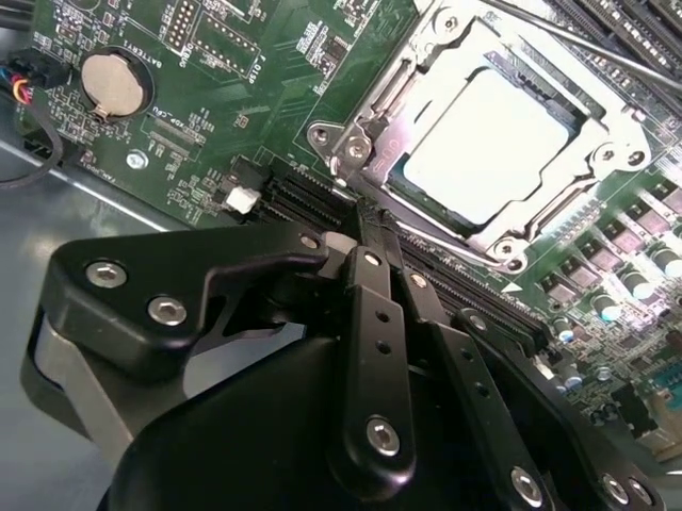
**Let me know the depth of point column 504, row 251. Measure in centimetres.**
16.3 cm

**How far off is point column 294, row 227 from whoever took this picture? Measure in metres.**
0.114 m

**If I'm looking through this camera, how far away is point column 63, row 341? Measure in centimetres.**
6.8 cm

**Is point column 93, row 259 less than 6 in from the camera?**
yes

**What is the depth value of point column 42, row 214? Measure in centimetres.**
14.4 cm

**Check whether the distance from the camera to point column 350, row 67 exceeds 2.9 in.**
yes

